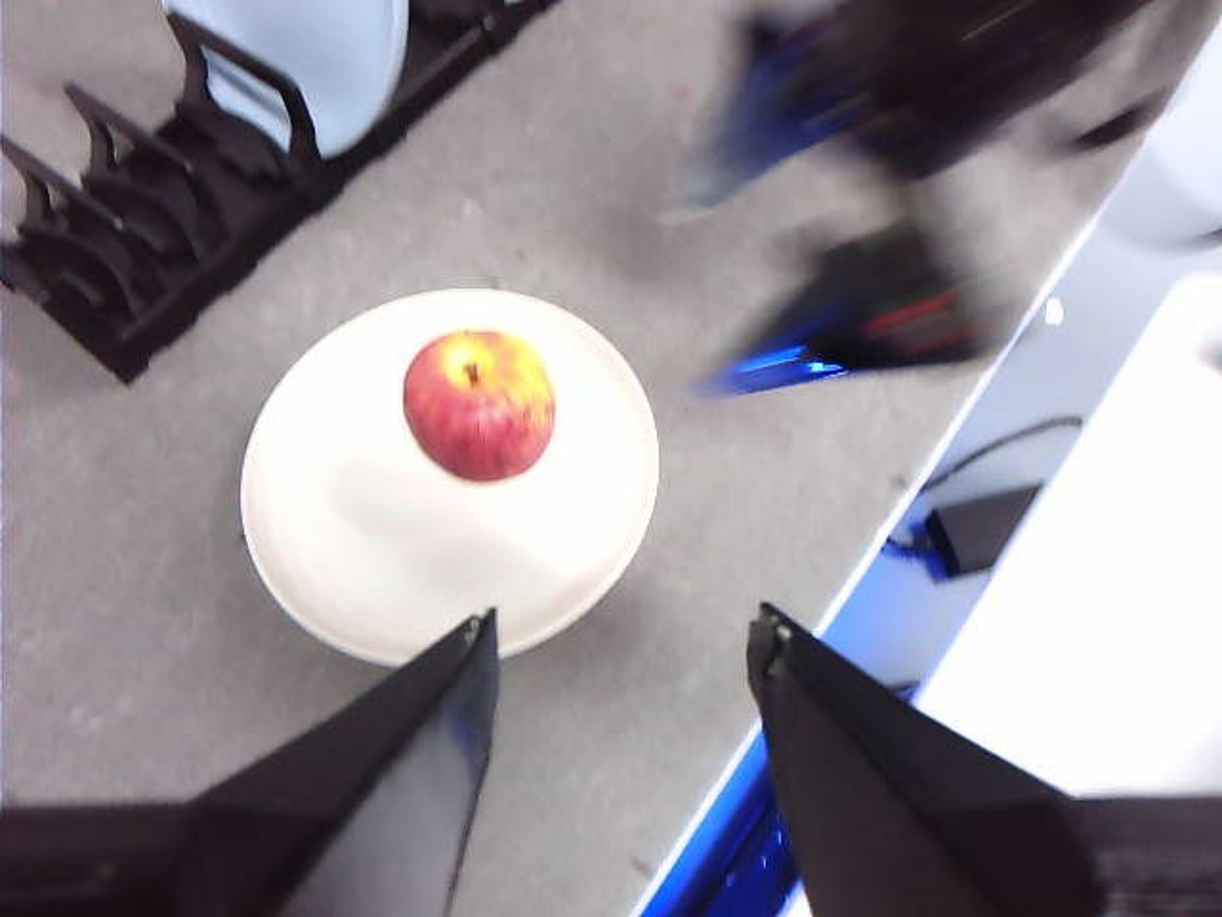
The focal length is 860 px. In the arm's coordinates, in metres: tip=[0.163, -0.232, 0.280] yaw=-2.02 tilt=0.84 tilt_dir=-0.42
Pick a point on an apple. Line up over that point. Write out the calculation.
Apple: at (478, 386)
Where the gripper would land: (653, 819)
Error right in the picture ≈ -0.068 m
Error up in the picture ≈ 0.159 m
Picture right, in the arm's axes = (cos(yaw), sin(yaw)) = (cos(-2.02), sin(-2.02)) = (-0.434, -0.901)
Picture up, in the arm's axes = (-sin(yaw), cos(yaw)) = (0.901, -0.434)
Move = error right · picture right + error up · picture up = -0.068 · (-0.434, -0.901) + 0.159 · (0.901, -0.434) = (0.173, -0.008) m
New position = tip + move = (0.163, -0.232) + (0.173, -0.008) = (0.336, -0.240) m
Length of the move = √(0.173² + (-0.008)²) = 0.173 m
Already lined up (within 0.02 m)? 0.173 ≥ 0.02, so no
